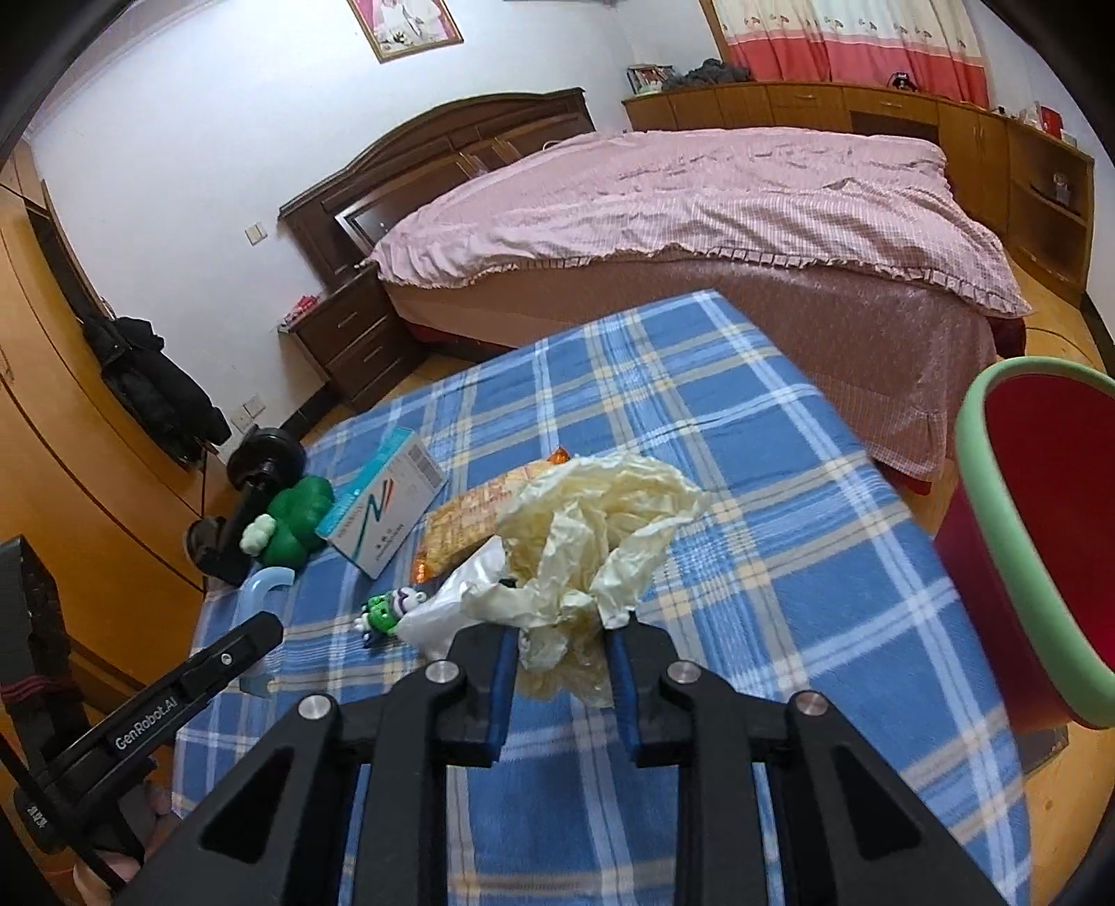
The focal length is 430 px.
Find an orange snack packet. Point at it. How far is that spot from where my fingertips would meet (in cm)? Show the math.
Where the fingertips would meet: at (562, 602), depth: about 12.9 cm
Orange snack packet: at (462, 523), depth: about 23.2 cm
Ahead = object depth - fingertip depth = 23.2 - 12.9 = 10.3 cm
Right of the fingertips: about -5.4 cm
Down from the fingertips: about -1.5 cm
Total distance = sqrt(ahead^2 + right^2 + down^2) = sqrt(10.3^2 + (-5.4)^2 + (-1.5)^2) = 11.7 cm
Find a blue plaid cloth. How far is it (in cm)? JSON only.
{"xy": [807, 577], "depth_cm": 16.2}
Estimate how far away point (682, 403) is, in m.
0.259
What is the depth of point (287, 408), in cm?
170.8
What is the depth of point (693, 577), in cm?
18.6
